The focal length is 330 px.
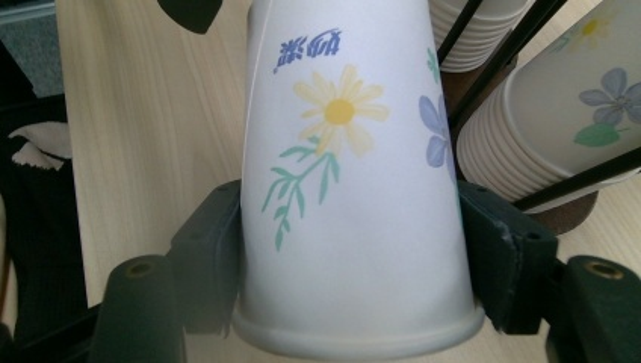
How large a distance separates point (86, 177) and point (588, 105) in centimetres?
25.1

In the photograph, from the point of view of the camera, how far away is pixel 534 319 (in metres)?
0.063

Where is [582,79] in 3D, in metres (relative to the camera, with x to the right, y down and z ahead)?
(0.098, -0.038, 0.122)

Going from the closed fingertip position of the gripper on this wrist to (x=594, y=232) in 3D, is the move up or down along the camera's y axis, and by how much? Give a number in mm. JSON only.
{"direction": "down", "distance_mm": 26}

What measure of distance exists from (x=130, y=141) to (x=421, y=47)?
194 millimetres

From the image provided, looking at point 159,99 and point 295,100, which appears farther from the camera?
point 159,99

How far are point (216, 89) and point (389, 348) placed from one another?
0.208m

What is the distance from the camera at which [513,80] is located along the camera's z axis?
6.29 inches

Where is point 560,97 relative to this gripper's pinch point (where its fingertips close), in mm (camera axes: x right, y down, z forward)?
(88, -40, 19)

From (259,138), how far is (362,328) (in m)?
0.040

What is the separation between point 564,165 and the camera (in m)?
0.143

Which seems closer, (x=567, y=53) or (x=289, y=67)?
(x=289, y=67)

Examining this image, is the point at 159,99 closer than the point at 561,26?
Yes

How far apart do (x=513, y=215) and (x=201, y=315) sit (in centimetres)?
6.5

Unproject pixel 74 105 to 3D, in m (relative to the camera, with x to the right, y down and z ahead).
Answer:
(-0.158, -0.049, 0.210)

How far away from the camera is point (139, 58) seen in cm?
22.7

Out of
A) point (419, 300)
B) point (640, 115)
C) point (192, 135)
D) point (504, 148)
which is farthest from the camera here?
point (192, 135)

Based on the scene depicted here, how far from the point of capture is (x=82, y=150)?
0.199 meters

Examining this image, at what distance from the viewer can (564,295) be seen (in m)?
0.056

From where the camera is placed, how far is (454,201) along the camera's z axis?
0.064 metres

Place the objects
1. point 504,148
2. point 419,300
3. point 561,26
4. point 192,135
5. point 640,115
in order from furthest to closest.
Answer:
point 561,26 > point 192,135 > point 504,148 > point 640,115 > point 419,300

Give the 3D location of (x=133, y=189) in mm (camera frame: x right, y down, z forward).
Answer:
(-110, 5, 193)

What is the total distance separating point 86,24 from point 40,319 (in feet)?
0.662

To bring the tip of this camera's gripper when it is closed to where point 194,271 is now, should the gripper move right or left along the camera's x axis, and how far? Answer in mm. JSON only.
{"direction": "left", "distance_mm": 31}

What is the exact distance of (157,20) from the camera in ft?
0.784

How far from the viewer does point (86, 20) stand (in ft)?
0.769

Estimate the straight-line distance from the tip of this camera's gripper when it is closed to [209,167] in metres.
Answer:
0.119
